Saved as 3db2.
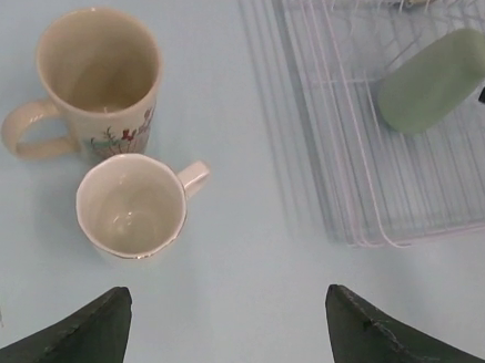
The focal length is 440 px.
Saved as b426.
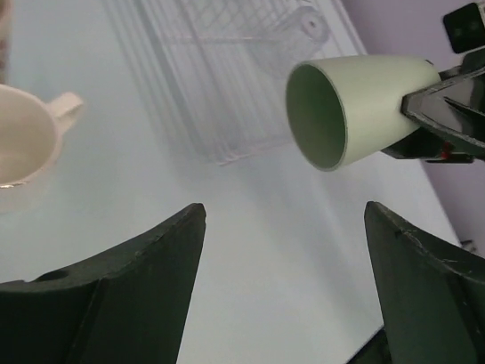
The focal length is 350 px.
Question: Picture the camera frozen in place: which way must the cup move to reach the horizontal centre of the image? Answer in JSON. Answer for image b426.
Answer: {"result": "left"}

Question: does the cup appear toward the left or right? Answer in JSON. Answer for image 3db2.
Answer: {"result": "left"}

